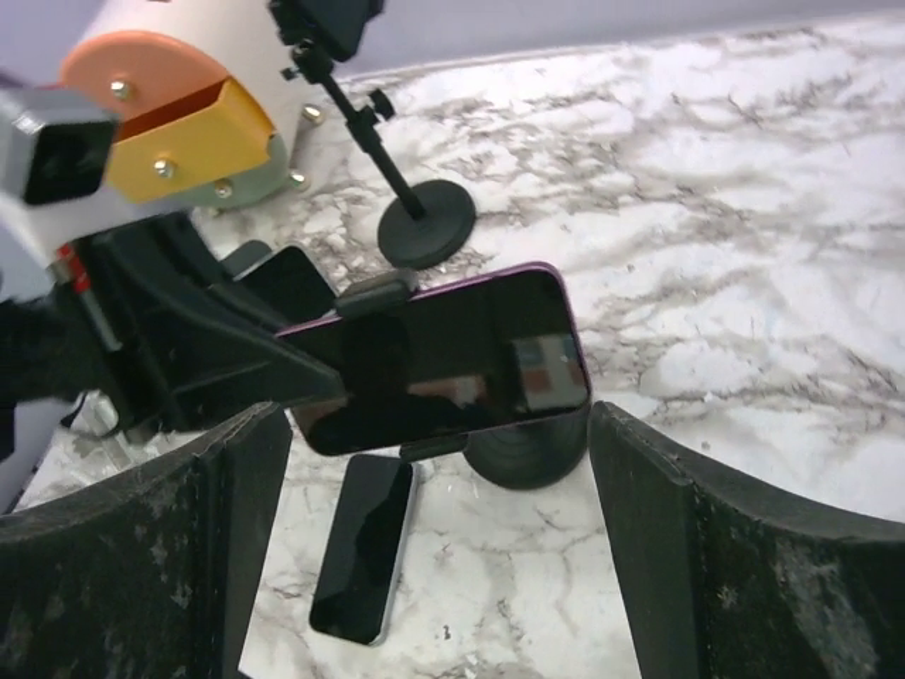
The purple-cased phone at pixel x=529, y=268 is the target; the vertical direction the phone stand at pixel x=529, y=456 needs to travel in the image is up.
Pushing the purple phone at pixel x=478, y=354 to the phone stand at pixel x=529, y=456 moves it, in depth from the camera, farther
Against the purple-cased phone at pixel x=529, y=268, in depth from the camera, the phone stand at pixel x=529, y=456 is farther.
